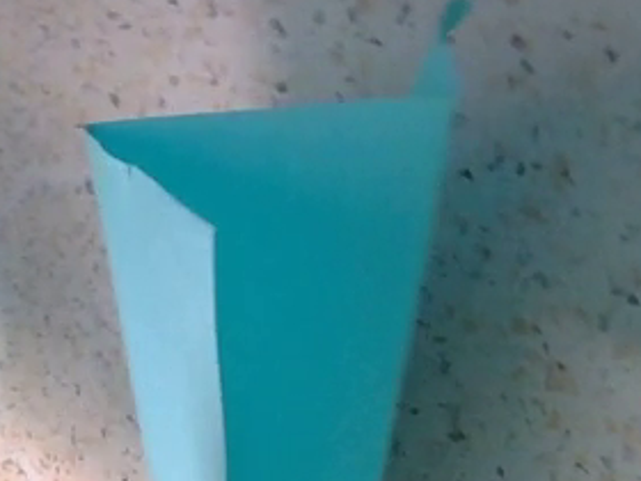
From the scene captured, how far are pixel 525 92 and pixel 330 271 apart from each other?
0.037 meters

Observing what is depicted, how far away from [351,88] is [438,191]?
27 millimetres

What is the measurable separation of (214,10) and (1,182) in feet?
0.405

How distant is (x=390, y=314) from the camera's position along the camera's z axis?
0.146 metres

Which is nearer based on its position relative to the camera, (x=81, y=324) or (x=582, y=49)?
(x=582, y=49)

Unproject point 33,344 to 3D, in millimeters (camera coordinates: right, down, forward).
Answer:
(-91, 33, 276)

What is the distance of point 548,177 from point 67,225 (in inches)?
6.07

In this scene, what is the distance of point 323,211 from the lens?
0.136m

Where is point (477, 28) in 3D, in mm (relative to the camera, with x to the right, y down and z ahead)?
(23, -31, 142)

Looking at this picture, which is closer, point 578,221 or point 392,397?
point 578,221

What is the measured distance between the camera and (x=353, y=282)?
140mm

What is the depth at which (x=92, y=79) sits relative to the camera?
0.752ft

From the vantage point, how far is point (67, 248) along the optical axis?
25.0 cm

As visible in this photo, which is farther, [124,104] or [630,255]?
[124,104]

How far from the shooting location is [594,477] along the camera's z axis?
13.2 cm

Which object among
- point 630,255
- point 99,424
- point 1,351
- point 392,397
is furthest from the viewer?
point 1,351

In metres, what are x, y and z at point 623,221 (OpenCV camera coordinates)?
(0.040, -0.002, 0.126)

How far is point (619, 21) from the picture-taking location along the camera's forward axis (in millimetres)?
126

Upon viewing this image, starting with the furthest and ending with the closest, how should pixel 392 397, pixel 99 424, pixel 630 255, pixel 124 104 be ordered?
pixel 99 424 → pixel 124 104 → pixel 392 397 → pixel 630 255

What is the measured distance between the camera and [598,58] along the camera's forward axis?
128 mm

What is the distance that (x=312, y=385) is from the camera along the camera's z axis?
137mm

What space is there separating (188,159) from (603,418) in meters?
0.069
